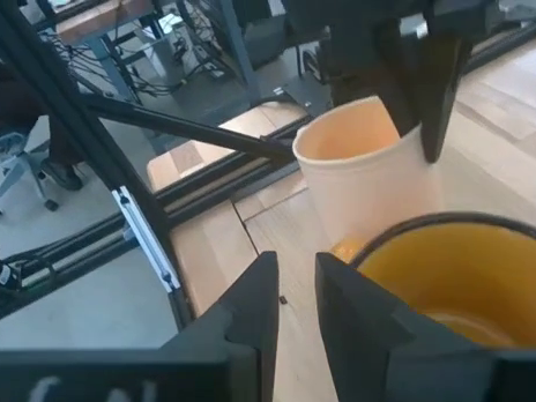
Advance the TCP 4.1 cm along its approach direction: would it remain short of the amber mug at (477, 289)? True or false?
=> True
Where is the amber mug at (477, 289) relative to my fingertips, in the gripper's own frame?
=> Right: 10.8 cm, down: 6.3 cm, forward: 8.8 cm
